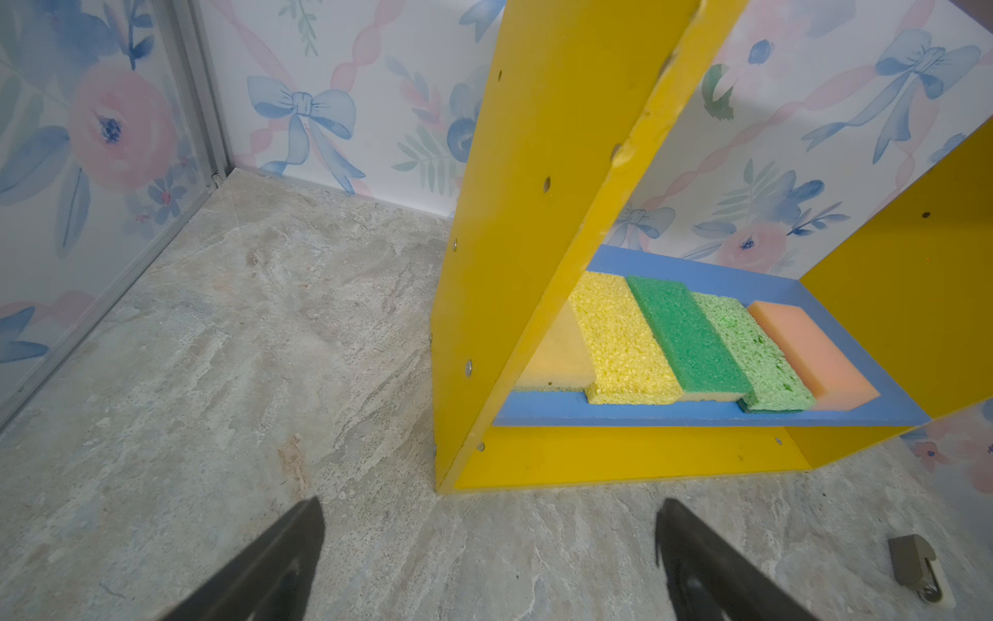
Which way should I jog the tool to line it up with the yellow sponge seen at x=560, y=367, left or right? right
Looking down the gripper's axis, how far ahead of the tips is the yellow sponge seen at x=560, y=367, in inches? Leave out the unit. 5.2
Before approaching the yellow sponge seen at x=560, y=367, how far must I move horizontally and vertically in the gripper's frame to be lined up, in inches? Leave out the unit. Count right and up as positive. 2.0, -1.7
